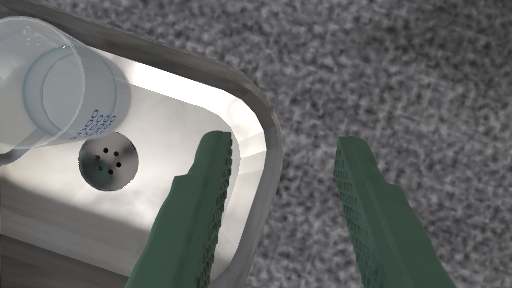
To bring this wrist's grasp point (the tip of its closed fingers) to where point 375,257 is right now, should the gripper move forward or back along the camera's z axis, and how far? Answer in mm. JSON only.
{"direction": "back", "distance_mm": 66}

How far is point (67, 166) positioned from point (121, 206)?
0.260 feet

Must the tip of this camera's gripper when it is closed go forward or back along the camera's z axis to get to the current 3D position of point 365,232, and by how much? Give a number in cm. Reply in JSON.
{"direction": "back", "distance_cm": 5.7}

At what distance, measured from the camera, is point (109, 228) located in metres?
0.502

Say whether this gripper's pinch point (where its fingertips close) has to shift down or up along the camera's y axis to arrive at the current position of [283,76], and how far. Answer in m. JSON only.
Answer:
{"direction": "up", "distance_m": 0.055}

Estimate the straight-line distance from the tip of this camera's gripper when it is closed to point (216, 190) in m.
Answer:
0.050

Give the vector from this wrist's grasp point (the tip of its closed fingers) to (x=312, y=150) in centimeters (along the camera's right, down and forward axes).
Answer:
(3.3, 0.1, 16.0)

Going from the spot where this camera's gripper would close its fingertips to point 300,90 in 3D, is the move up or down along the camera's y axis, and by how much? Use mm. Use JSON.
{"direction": "up", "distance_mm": 45}

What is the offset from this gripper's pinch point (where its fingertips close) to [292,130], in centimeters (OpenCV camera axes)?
(1.7, -1.4, 16.0)

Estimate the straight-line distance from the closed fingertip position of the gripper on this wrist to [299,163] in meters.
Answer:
0.163

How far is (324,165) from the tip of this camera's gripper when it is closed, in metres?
0.166

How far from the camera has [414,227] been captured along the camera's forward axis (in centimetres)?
10.8

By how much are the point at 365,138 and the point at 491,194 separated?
0.105 m

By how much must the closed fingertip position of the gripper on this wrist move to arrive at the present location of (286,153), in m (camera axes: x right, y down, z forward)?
(0.013, 0.004, 0.161)

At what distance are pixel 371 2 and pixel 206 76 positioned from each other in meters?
0.209

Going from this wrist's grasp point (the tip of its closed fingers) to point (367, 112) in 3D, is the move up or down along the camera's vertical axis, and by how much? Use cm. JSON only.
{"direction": "up", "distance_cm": 2.8}

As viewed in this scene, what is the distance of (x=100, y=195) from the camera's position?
50.1 centimetres

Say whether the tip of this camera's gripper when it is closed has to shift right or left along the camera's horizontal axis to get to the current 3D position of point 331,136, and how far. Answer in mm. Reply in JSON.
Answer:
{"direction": "right", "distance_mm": 47}

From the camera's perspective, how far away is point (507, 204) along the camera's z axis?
12.80 inches

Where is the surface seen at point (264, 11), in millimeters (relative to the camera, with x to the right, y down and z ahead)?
(7, -101, 326)
